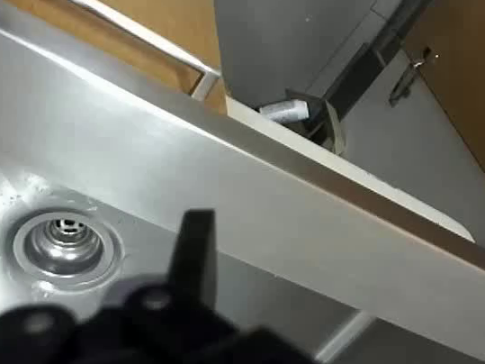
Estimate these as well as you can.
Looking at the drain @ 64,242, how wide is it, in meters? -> 0.120 m
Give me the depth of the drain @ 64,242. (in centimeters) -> 75.7 cm
